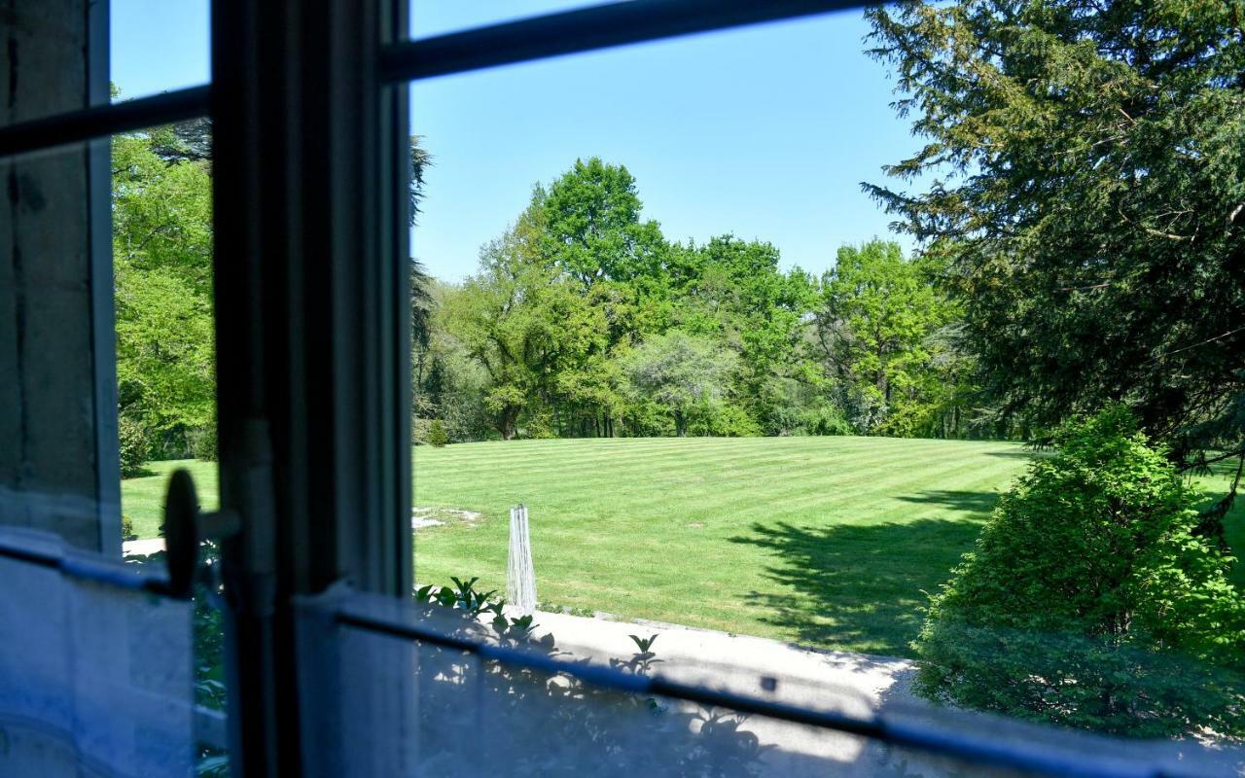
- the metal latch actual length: 10.0 centimeters.
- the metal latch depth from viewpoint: 79.5 centimeters.
